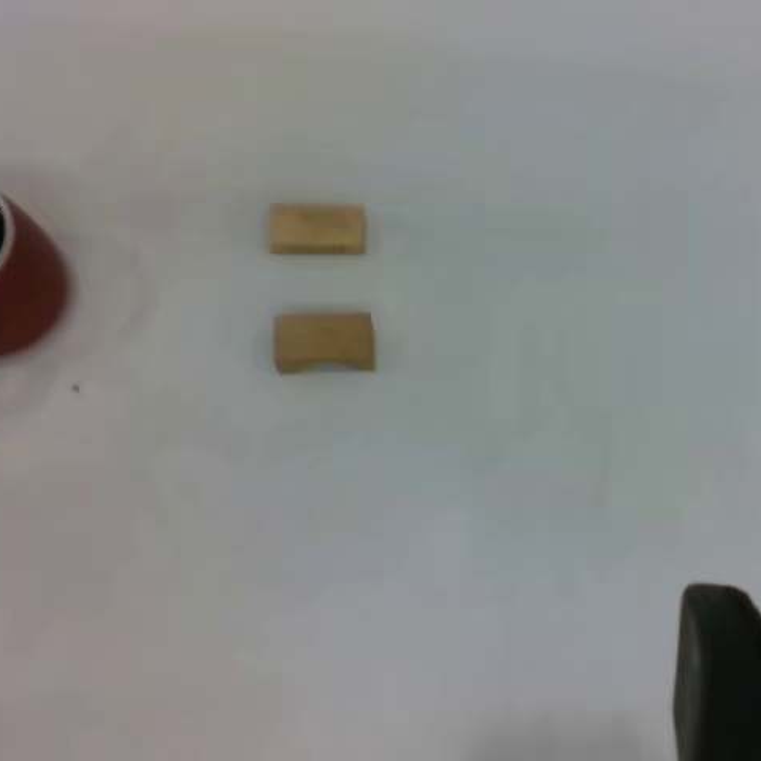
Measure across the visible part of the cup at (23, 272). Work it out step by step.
Real span ≈ 8.8 cm
Opposite edges: (23, 211), (23, 349)
Apparent span = 349 - 211 = 138 px
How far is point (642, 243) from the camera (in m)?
0.67
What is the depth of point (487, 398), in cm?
62.2
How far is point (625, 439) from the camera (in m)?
0.62
